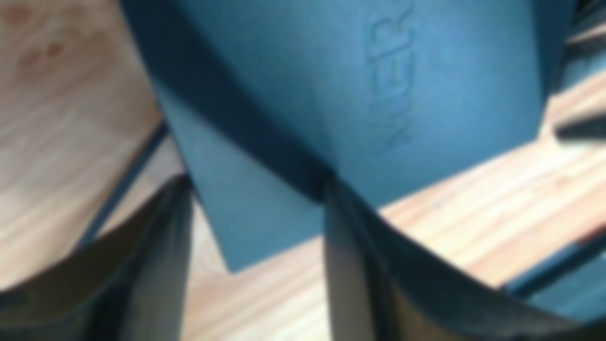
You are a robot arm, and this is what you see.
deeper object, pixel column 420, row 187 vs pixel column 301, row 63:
pixel column 420, row 187
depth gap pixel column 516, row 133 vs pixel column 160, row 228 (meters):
0.066
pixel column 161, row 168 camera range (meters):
0.158
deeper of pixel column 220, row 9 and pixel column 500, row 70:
pixel column 500, row 70
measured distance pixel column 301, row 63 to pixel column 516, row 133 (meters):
0.082
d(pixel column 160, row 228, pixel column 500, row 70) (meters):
0.091
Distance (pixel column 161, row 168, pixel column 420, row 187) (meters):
0.074
